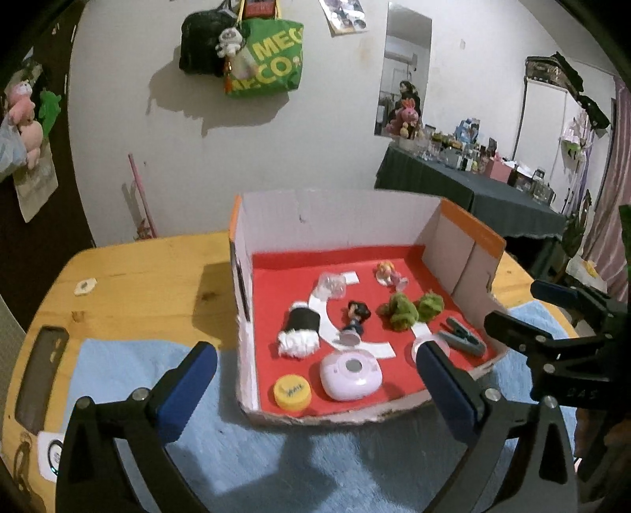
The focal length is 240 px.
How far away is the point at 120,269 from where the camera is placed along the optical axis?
30.5 cm

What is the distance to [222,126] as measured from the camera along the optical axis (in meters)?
0.908

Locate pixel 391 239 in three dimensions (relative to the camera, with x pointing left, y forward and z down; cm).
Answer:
(-11.1, 34.0, -4.6)

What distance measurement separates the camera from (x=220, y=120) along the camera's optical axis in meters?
0.886

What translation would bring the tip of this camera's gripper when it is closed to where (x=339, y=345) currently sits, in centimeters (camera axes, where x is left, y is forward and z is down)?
(-2.4, 10.4, 3.9)

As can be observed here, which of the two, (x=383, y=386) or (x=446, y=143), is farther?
(x=446, y=143)

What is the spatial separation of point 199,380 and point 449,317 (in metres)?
0.266

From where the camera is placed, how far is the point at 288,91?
91.1 centimetres

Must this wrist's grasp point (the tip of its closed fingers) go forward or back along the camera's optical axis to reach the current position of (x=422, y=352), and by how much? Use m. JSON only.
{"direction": "back", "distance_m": 0.032}

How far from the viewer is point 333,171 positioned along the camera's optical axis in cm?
125.8

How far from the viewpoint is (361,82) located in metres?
0.978

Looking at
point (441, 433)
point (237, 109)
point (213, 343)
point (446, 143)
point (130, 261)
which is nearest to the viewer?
point (441, 433)

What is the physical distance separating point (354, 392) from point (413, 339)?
0.359ft

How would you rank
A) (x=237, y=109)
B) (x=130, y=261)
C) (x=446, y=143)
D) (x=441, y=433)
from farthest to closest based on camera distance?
(x=446, y=143)
(x=237, y=109)
(x=130, y=261)
(x=441, y=433)

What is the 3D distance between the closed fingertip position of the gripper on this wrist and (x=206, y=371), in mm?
62

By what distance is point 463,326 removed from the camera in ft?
0.785

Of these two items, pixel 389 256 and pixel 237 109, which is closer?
pixel 389 256

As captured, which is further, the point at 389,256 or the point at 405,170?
the point at 405,170

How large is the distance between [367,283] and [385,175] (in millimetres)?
1185

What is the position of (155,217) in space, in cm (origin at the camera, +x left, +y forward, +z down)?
(82.1, 102.3, -27.6)

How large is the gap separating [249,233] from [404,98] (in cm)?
138.7

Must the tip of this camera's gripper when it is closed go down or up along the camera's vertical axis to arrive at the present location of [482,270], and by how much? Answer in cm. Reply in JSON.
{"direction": "up", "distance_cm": 3.6}

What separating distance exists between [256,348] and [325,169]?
119.7 cm

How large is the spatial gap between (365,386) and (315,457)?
0.073m

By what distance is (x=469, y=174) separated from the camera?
1.016 m

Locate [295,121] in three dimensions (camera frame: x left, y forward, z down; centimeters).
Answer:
(9.6, 102.3, -73.3)

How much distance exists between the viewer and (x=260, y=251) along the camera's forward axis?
306 millimetres
